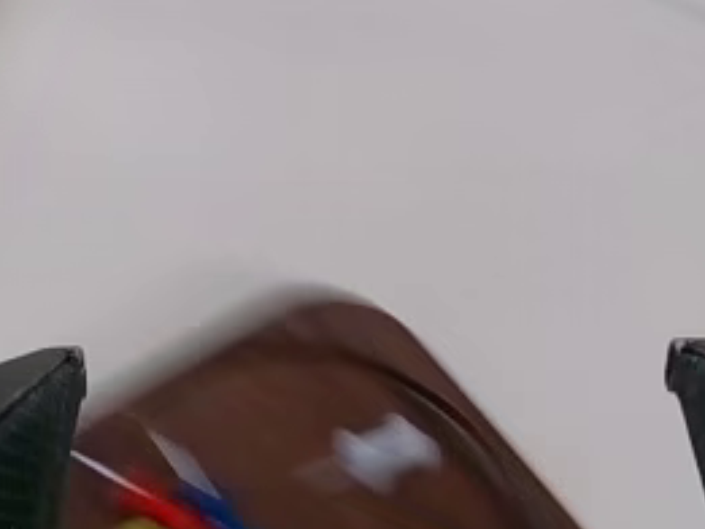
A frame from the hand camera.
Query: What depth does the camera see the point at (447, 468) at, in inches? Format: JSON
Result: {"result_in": 7}
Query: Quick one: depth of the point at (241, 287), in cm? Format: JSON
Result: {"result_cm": 21}
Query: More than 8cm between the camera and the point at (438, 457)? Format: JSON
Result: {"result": true}
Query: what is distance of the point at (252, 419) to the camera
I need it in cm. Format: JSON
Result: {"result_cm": 18}
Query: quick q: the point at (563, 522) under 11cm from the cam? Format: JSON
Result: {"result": false}
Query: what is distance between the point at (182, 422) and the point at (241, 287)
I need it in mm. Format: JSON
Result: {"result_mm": 40}
